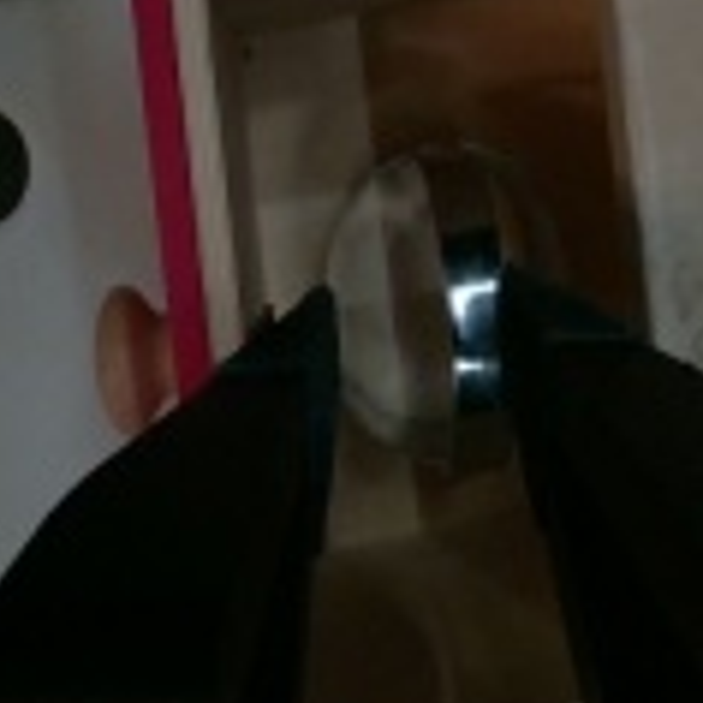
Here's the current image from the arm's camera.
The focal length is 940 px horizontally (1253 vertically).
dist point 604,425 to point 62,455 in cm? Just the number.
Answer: 18.1
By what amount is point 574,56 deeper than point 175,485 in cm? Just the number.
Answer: 14.6
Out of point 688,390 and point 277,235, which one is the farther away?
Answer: point 277,235
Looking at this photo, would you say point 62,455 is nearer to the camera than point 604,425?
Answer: Nope.
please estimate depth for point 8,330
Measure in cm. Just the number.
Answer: 24.4
